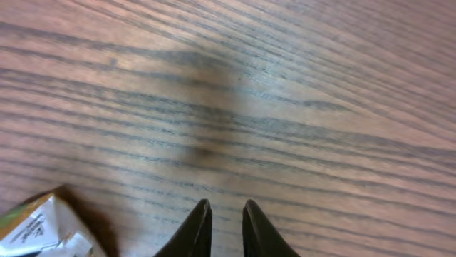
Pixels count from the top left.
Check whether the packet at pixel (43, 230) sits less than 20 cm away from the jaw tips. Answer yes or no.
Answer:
Yes
